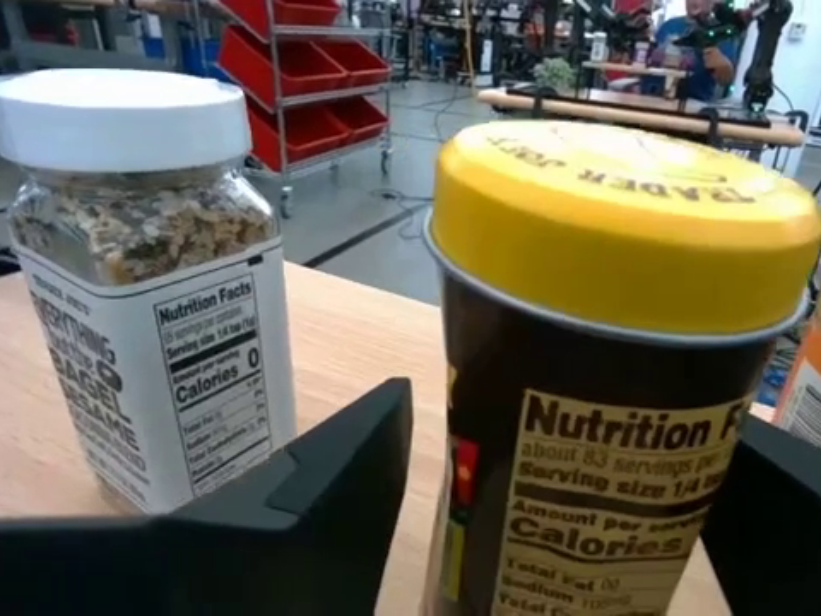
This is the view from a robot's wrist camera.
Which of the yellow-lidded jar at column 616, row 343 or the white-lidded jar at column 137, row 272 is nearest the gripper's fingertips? The yellow-lidded jar
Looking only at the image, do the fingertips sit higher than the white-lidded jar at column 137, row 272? No
